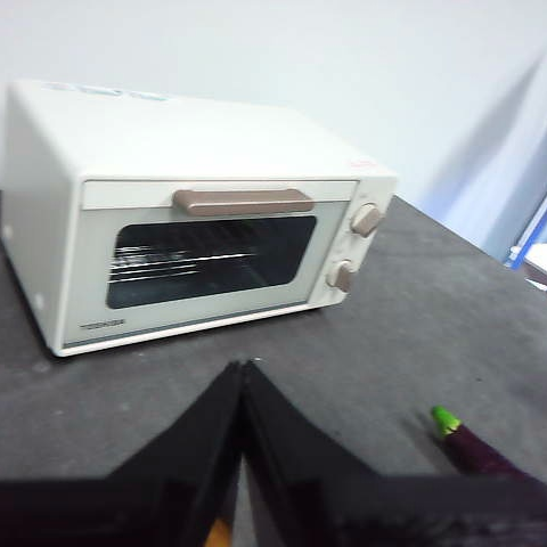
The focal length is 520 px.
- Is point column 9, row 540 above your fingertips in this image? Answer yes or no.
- no
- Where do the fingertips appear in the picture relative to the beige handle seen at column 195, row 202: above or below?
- below
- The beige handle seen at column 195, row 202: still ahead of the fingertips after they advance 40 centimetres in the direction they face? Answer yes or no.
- no
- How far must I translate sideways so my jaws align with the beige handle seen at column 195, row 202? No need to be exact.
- left 4 centimetres
